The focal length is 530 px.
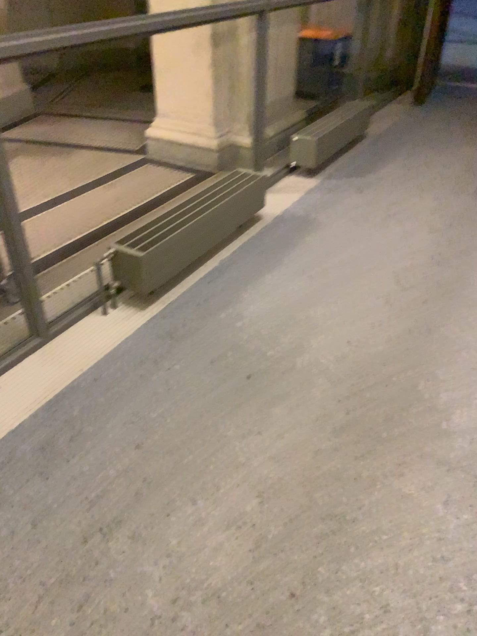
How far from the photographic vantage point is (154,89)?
421 centimetres

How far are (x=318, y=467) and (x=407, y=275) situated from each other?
1337 millimetres

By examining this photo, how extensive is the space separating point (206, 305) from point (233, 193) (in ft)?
2.39

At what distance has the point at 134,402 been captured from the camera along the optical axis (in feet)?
6.40

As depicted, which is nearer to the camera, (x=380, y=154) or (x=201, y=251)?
(x=201, y=251)

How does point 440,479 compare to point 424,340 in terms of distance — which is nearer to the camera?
point 440,479

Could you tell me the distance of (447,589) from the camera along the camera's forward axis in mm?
1398

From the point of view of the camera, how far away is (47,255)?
286 centimetres

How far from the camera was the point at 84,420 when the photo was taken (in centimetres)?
188

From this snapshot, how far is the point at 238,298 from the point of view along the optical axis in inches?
98.8

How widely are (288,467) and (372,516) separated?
30 centimetres

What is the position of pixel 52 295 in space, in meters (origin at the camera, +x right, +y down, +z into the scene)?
(-0.88, -0.07, 2.51)

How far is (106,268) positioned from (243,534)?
1.44 metres

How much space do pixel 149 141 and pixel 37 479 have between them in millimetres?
3268

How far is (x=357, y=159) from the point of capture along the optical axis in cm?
414

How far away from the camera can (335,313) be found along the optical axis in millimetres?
2420

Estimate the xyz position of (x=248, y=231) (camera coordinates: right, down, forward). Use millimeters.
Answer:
(64, -466, 3061)

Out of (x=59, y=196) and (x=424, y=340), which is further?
(x=59, y=196)

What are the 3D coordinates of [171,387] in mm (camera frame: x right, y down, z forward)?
(-253, 293, 2014)

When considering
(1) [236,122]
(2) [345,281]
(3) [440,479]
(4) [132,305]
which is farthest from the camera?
(1) [236,122]

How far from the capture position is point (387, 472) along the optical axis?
1701 mm

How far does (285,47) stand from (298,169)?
3.07 feet

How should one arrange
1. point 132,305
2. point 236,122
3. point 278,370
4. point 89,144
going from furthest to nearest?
point 89,144, point 236,122, point 132,305, point 278,370
